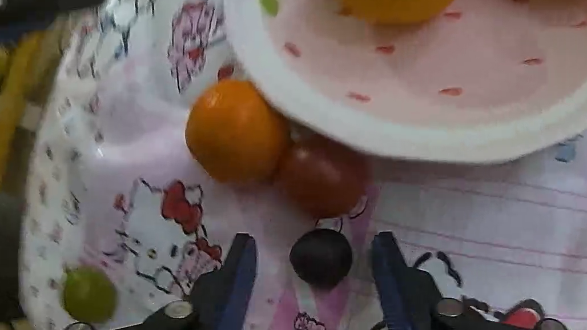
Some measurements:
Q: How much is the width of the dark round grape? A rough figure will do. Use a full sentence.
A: The dark round grape is roughly 23 mm across.
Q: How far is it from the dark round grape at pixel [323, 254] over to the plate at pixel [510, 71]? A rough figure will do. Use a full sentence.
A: Measured in 3D, the distance from the dark round grape at pixel [323, 254] to the plate at pixel [510, 71] is 104 mm.
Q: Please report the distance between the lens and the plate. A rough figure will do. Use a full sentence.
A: In this image, the depth of the plate is roughly 126 mm.
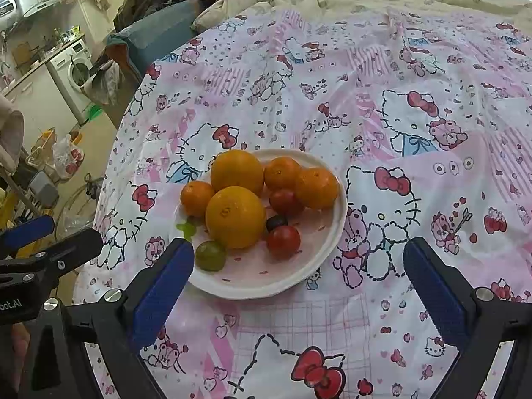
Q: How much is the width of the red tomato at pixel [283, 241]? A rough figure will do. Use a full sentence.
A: The red tomato at pixel [283, 241] is roughly 34 mm across.
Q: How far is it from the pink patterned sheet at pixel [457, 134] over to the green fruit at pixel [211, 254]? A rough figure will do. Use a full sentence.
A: Measured in 3D, the distance from the pink patterned sheet at pixel [457, 134] to the green fruit at pixel [211, 254] is 327 mm.
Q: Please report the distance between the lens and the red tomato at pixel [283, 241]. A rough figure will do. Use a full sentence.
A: In this image, the depth of the red tomato at pixel [283, 241] is roughly 239 mm.
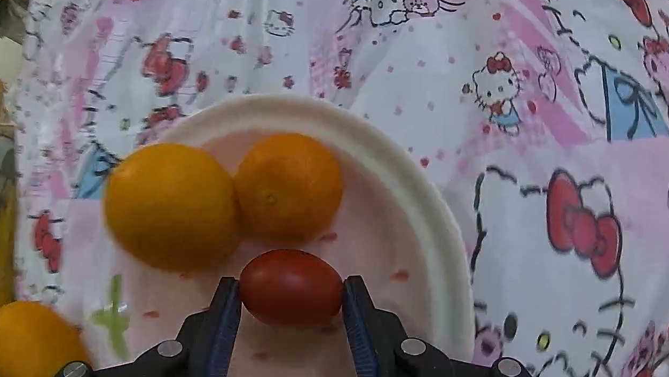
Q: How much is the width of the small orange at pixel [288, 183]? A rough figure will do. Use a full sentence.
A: The small orange at pixel [288, 183] is roughly 43 mm across.
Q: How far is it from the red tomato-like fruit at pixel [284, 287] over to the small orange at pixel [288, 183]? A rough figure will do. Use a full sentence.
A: Measured in 3D, the distance from the red tomato-like fruit at pixel [284, 287] to the small orange at pixel [288, 183] is 37 mm.
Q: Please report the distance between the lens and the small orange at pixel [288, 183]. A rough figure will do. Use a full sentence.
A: In this image, the depth of the small orange at pixel [288, 183] is roughly 121 mm.
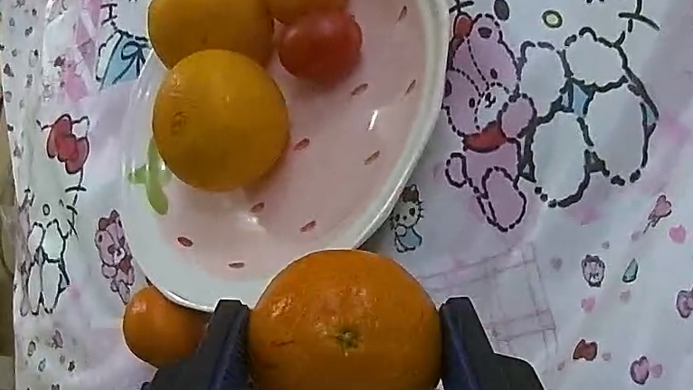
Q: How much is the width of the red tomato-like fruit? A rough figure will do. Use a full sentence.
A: The red tomato-like fruit is roughly 36 mm across.
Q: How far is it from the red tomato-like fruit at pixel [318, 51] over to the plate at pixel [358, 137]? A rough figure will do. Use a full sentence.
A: Measured in 3D, the distance from the red tomato-like fruit at pixel [318, 51] to the plate at pixel [358, 137] is 41 mm.
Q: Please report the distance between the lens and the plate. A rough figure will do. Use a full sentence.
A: In this image, the depth of the plate is roughly 236 mm.
